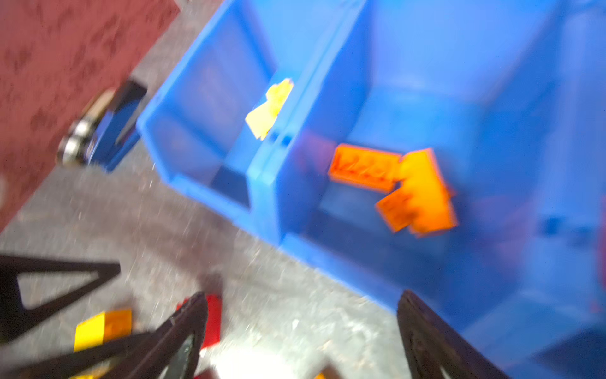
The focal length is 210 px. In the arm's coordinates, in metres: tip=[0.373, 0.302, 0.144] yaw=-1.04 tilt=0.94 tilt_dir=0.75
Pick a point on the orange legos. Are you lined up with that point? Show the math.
Orange legos: at (389, 185)
Going straight down, the gripper lands at: (336, 298)
Gap right in the image: about 0.063 m
Gap up in the image: about 0.093 m
Image right, in the arm's axes = (cos(yaw), sin(yaw)) = (cos(-1.04), sin(-1.04)) = (0.506, -0.862)
Image up, in the arm's axes = (-sin(yaw), cos(yaw)) = (0.862, 0.506)
Move = gap right * image right + gap up * image up = 0.063 * (0.506, -0.862) + 0.093 * (0.862, 0.506) = (0.112, -0.007) m
Goal = tip + move = (0.373, 0.302) + (0.112, -0.007) = (0.485, 0.295) m
Length of the move = sqrt(0.112^2 + (-0.007)^2) = 0.112 m
Lined up (within 0.02 m)? 0.112 >= 0.02, so no
